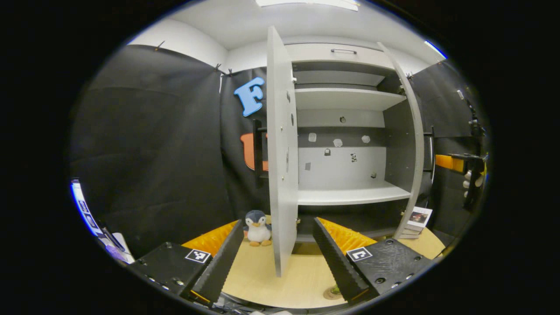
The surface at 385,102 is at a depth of 17.1 in.
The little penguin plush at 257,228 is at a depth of 23.8 in.
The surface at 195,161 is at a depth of 31.2 in.
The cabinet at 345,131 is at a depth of 25.0 in.
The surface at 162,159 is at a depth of 22.6 in.
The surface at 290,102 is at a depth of 12.7 in.
